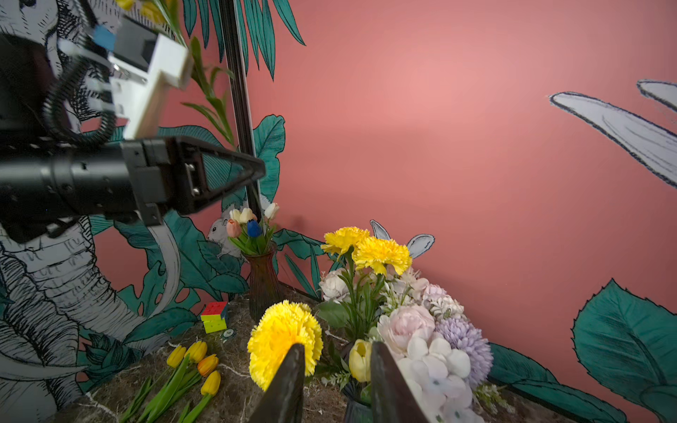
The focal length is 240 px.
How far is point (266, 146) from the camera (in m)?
0.787
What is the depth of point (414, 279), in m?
0.312
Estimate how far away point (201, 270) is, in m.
0.754
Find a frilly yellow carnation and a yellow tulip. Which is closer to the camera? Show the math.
Frilly yellow carnation: pixel (346, 237), depth ≈ 32.9 cm
Yellow tulip: pixel (360, 353), depth ≈ 24.0 cm
Compare the depths: 24.0 < 32.9
Closer: yellow tulip
